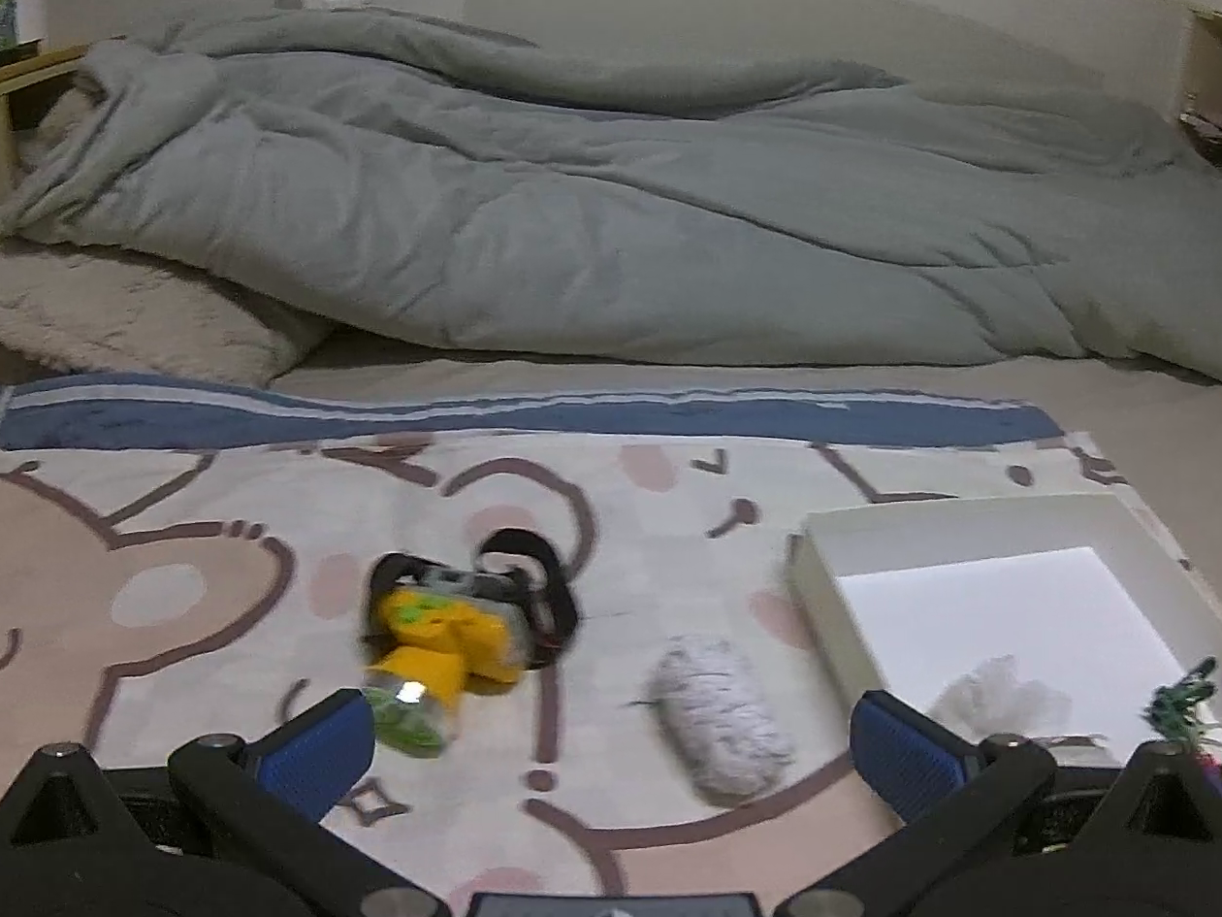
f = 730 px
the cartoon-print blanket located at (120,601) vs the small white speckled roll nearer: The small white speckled roll.
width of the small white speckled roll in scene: 5 cm.
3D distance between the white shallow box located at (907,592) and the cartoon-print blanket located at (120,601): 49 cm.
